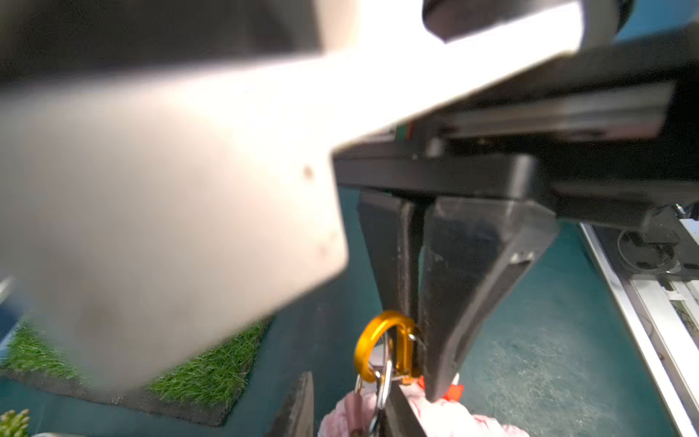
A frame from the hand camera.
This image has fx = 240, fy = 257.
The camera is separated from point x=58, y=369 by 28 centimeters.
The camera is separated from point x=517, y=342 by 22 centimeters.
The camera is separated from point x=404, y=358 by 9 centimeters.
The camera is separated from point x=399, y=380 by 9 centimeters.
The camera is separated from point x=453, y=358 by 9 centimeters.
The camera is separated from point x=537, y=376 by 21 centimeters.
